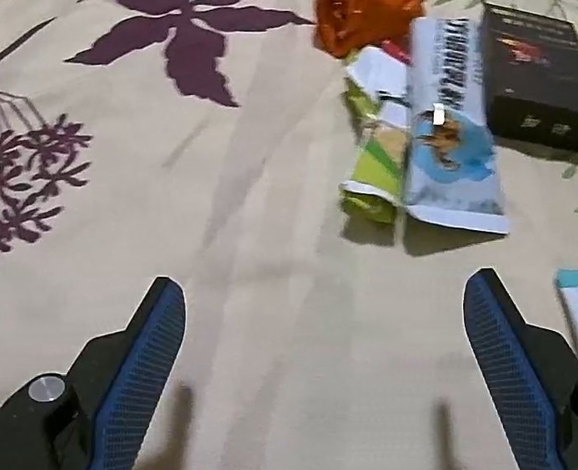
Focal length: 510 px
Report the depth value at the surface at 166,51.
Approximately 23.8 cm.

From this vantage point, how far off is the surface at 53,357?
14.3 cm, roughly.

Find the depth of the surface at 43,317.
15.1 cm.

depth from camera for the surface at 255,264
The camera is 16.8 cm from the surface at 255,264.

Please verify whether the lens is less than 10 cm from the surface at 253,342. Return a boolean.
False

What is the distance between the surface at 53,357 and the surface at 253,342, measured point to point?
Estimated: 6.2 cm.

